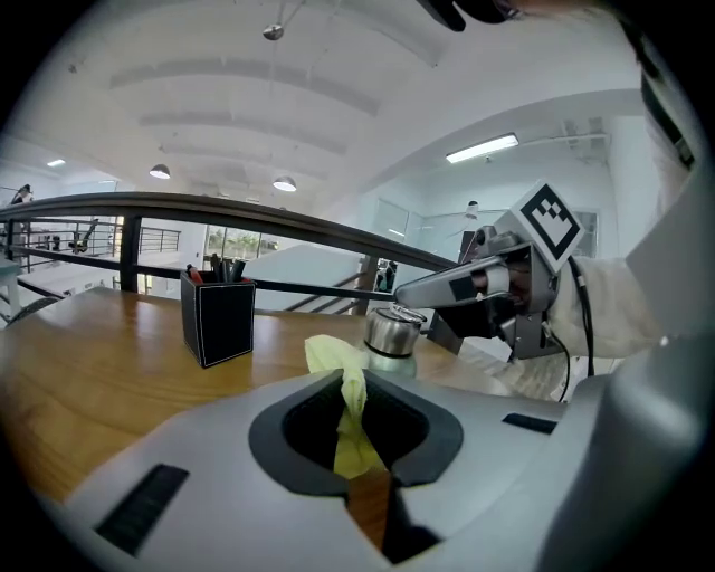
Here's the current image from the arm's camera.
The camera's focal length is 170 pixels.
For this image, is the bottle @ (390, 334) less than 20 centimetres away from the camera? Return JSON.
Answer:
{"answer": true}
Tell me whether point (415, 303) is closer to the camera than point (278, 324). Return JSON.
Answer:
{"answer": true}
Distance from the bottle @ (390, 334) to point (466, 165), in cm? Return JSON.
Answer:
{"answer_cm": 428}
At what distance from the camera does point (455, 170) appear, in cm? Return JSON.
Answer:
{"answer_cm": 296}
